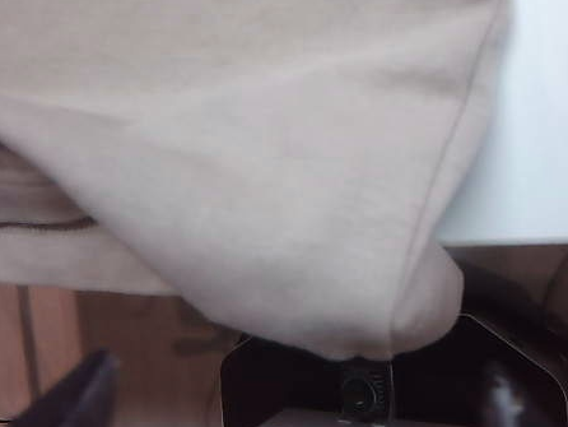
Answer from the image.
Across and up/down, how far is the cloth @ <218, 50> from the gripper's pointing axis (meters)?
0.029 m left, then 0.021 m up
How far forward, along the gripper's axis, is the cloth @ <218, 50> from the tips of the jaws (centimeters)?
8.6 cm
